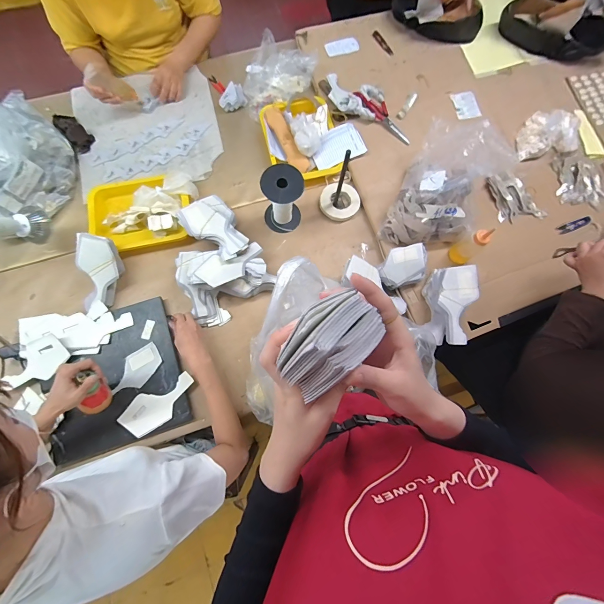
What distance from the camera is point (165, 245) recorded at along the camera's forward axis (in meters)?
0.797

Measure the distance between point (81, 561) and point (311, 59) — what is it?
1.135m

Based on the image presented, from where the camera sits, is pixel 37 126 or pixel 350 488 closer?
pixel 350 488

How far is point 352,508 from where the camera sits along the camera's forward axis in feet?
0.822

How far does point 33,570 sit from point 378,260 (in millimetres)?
813

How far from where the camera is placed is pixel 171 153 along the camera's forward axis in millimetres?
862

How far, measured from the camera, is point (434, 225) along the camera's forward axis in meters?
0.754

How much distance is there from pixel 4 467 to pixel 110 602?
1415 mm

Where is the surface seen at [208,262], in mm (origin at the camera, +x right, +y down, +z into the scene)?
(-215, -91, 705)

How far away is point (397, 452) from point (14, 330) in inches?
34.69

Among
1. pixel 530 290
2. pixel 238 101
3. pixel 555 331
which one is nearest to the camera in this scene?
pixel 555 331

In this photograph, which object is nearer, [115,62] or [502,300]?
[502,300]

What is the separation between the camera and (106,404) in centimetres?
65.8

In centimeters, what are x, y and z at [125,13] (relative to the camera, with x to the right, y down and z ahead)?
(-45.4, -74.0, 78.7)

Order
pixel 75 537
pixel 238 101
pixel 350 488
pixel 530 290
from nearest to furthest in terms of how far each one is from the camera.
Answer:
pixel 350 488
pixel 75 537
pixel 530 290
pixel 238 101

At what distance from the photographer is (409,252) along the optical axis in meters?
0.722

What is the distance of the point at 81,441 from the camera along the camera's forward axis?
2.249 feet

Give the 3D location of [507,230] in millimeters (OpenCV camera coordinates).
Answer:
(546, -189, 815)

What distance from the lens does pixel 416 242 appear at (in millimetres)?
758

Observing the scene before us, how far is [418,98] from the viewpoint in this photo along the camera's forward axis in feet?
2.914

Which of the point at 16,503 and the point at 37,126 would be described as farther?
the point at 37,126

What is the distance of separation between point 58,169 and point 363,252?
825 mm

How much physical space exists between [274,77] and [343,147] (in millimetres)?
291
